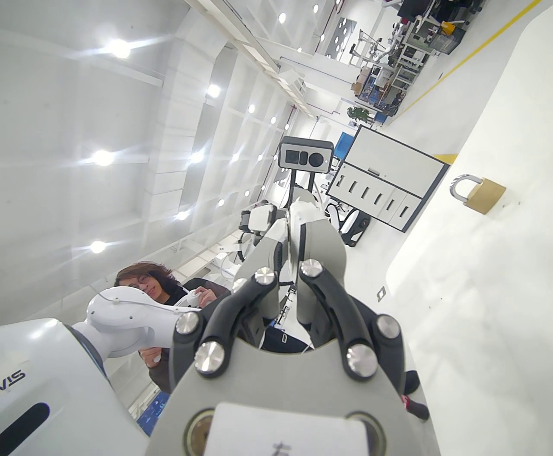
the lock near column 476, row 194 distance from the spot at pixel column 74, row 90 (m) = 3.90
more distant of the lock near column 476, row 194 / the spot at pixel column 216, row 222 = spot at pixel column 216, row 222
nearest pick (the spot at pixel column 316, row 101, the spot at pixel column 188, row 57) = spot at pixel column 188, row 57
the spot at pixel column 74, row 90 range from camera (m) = 2.34
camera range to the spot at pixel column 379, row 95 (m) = 5.54
